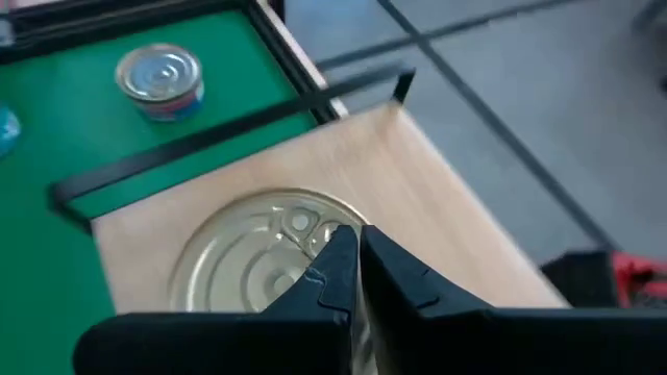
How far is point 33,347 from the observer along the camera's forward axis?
267 millimetres

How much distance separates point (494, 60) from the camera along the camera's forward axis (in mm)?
1879

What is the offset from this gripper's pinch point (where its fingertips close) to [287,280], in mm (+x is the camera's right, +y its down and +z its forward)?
(-33, 29, 60)

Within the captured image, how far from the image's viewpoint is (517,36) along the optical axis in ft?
6.574

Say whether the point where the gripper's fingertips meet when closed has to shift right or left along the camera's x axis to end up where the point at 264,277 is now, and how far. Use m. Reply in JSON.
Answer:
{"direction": "left", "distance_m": 0.044}

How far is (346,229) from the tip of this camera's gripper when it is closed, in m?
0.012

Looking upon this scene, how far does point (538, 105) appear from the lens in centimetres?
172.7

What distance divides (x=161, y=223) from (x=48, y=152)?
0.278 metres

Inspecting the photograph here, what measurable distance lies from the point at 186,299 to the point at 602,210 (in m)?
1.772

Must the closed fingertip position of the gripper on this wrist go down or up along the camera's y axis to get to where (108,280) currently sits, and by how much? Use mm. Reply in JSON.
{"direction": "down", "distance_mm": 27}

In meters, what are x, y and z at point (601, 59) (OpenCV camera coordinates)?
(1.569, -0.727, 1.948)

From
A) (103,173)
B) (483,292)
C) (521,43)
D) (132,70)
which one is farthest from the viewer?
(521,43)

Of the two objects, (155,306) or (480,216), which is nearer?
(155,306)

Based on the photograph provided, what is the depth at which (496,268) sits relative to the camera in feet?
0.594

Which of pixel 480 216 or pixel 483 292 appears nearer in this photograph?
pixel 483 292

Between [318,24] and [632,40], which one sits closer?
[318,24]

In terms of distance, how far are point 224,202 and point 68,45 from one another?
1.341 feet

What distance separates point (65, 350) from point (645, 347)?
357mm

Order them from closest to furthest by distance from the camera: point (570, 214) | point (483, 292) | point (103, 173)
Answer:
point (103, 173) < point (483, 292) < point (570, 214)

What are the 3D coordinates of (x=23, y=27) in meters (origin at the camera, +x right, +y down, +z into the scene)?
(-0.374, -0.192, 0.410)

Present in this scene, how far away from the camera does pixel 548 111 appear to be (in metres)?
1.710

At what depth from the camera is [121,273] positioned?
0.532ft

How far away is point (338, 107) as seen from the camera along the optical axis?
0.411 m

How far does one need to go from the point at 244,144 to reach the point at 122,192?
0.131 metres

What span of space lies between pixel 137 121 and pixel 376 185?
12.44 inches

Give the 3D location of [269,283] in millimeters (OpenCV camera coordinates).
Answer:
(-31, 49, 167)

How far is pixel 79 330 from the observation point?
10.86 inches
